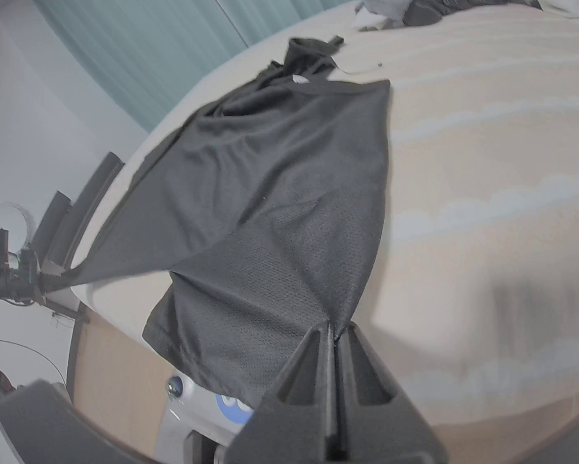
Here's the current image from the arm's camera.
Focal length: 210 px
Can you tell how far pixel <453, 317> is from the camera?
Roughly 2.7 in
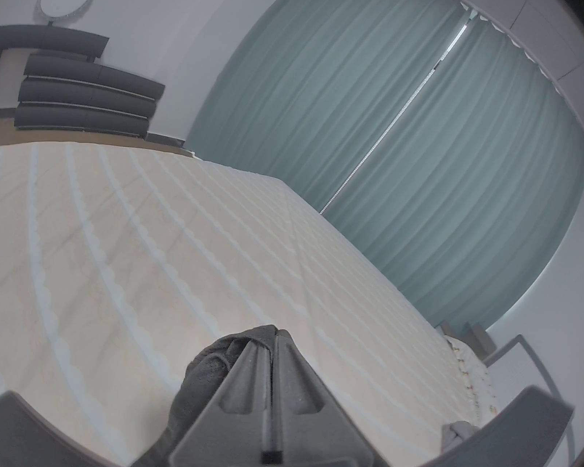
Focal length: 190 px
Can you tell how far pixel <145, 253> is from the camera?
Roughly 8.0 in
